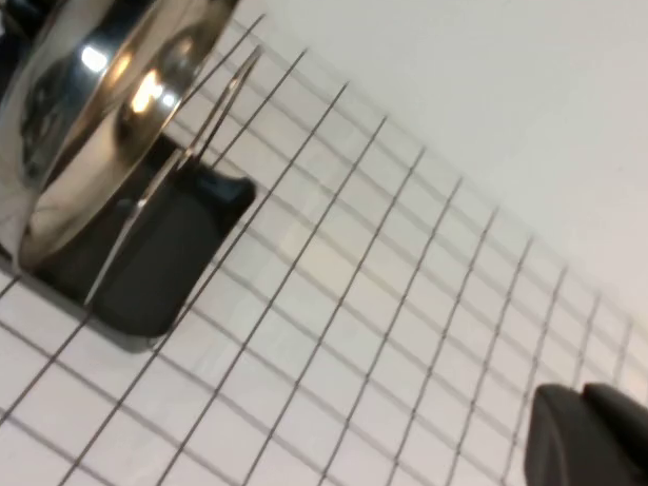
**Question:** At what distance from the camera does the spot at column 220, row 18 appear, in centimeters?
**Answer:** I'd estimate 39.7 cm.

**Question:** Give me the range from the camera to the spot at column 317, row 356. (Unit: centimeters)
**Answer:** I'd say 47.8 cm.

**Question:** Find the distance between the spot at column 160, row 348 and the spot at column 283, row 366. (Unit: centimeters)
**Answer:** About 9.1 cm apart.

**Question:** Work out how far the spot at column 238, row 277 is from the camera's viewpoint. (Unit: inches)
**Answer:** Depth: 18.7 in.

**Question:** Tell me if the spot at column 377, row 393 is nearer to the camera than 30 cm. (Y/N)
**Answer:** N.

